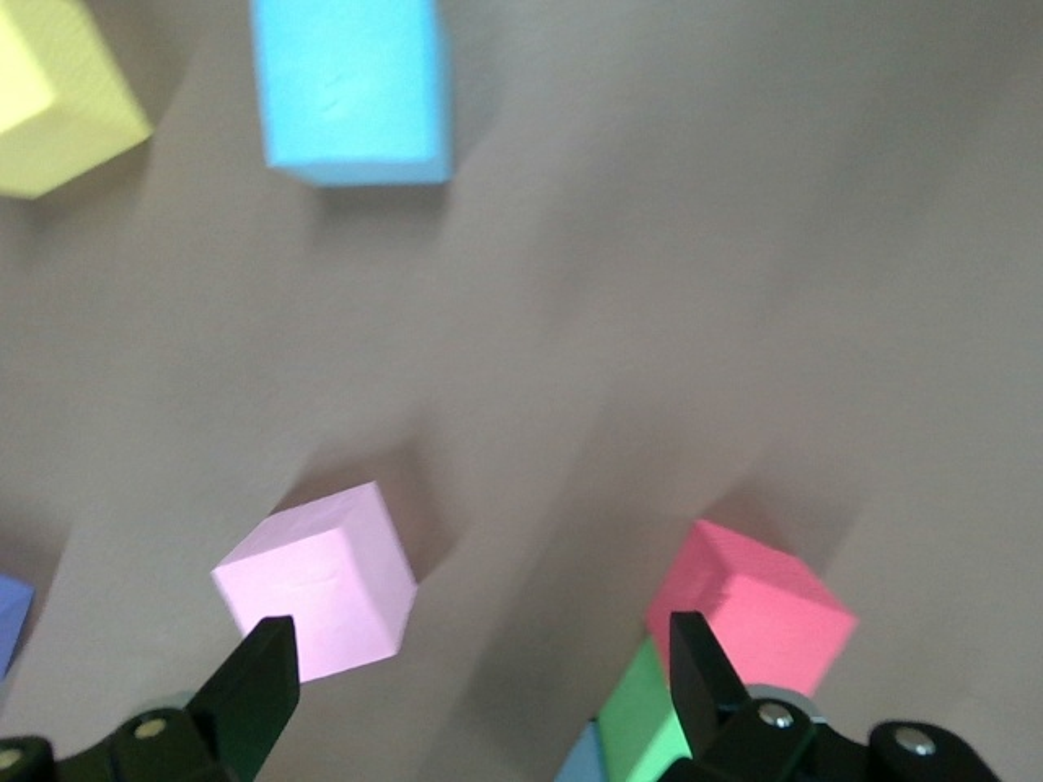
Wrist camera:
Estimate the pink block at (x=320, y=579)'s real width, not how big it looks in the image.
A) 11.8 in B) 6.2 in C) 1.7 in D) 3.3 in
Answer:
D
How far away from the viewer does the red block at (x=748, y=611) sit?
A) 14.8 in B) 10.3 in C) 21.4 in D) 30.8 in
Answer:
B
